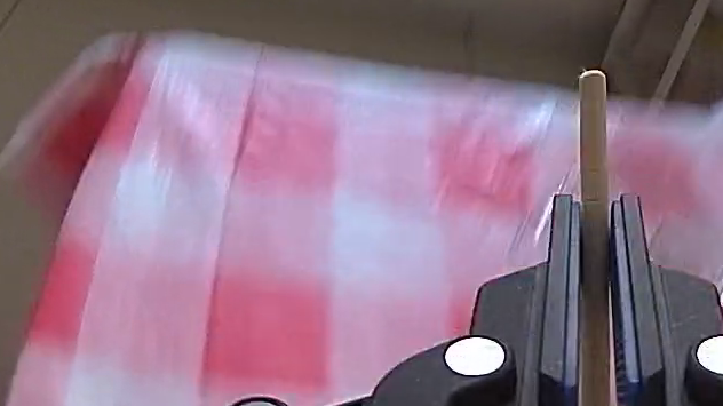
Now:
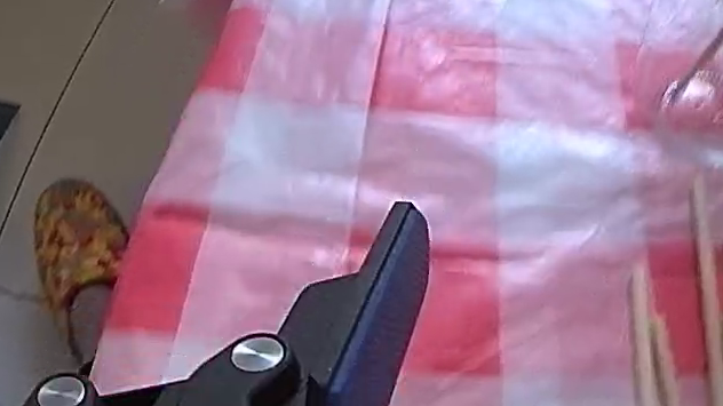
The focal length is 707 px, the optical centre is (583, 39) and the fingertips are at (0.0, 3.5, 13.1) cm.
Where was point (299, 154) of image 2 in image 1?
out of view
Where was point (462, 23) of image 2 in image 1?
[294, 275]
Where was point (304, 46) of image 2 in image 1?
[135, 293]
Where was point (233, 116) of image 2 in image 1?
[68, 370]
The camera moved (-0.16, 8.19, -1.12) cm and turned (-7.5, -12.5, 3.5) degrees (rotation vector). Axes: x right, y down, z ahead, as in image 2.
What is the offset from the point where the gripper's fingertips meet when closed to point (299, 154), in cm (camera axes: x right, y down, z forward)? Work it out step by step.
Match in image 1: out of view, so can't triangulate
Depth by eye ~ 26.2 cm
Right of the camera ~ -11.3 cm
Down from the camera ~ 4.6 cm
From the fingertips = (right, down, depth) - fingertips = (-11.3, 4.6, 26.2) - (0.0, 3.5, 13.1) = (-11.3, 1.1, 13.1) cm
Is that point where the fingertips would close? no
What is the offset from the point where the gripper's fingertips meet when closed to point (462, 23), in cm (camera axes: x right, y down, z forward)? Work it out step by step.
Match in image 1: (294, 275)
Lens distortion: too large to triangulate
Depth by eye ~ 33.5 cm
Right of the camera = (x - centre x) * depth / focal length = (462 - 583) * 33.5 / 707 = -5.7 cm
Down from the camera = (y - centre y) * depth / focal length = (23 - 39) * 33.5 / 707 = -0.8 cm
From the fingertips = (right, down, depth) - fingertips = (-5.7, -0.8, 33.5) - (0.0, 3.5, 13.1) = (-5.7, -4.3, 20.4) cm
Is that point where the fingertips would close? no
